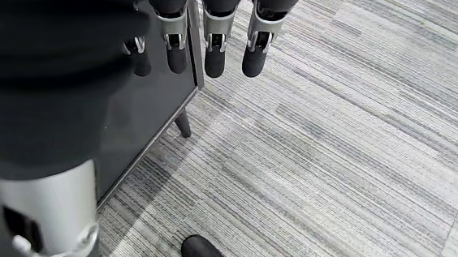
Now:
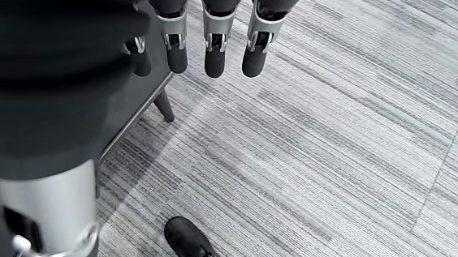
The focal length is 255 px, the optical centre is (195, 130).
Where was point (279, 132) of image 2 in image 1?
[298, 149]
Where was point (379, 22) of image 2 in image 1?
[399, 38]
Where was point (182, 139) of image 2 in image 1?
[199, 155]
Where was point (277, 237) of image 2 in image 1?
out of view
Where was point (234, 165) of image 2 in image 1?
[252, 183]
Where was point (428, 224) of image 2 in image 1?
[457, 247]
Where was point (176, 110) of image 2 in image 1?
[193, 126]
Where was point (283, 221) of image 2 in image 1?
[305, 243]
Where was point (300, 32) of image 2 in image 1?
[317, 48]
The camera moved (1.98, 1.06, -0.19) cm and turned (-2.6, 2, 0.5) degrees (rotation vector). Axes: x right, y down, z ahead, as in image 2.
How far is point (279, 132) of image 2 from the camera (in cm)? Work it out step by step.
In image 1: (298, 149)
Lens distortion: small
With the camera's turn undone = (298, 149) rotated by (2.6, -2, -0.5) degrees = (288, 136)
Shift in x = 288 − 279 = 9 px, too small to triangulate
Depth ≈ 62.6 cm
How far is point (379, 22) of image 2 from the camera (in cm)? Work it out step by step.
In image 1: (399, 38)
Lens distortion: small
With the camera's turn undone = (399, 38) rotated by (2.6, -2, -0.5) degrees = (387, 26)
Shift in x = 387 − 379 = 8 px, too small to triangulate
Depth ≈ 71.7 cm
